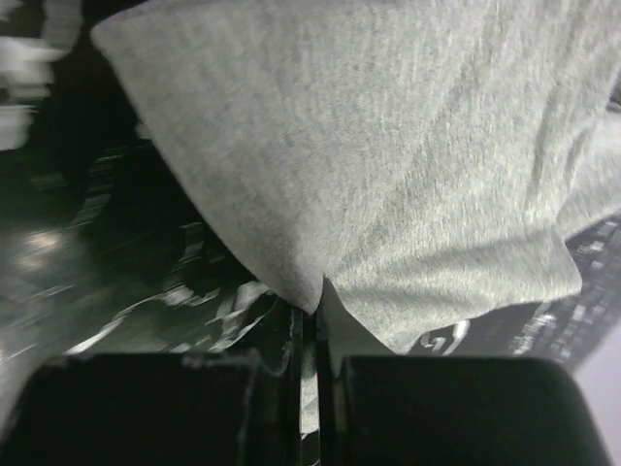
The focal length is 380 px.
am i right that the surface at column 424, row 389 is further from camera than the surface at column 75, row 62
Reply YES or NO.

NO

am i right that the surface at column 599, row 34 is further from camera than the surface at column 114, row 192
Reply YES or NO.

YES

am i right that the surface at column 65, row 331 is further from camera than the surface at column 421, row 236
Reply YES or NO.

NO

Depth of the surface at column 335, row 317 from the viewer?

10.1 cm

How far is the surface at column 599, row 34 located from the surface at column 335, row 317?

19.1 cm

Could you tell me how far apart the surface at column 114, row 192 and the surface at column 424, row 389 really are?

10.2 cm

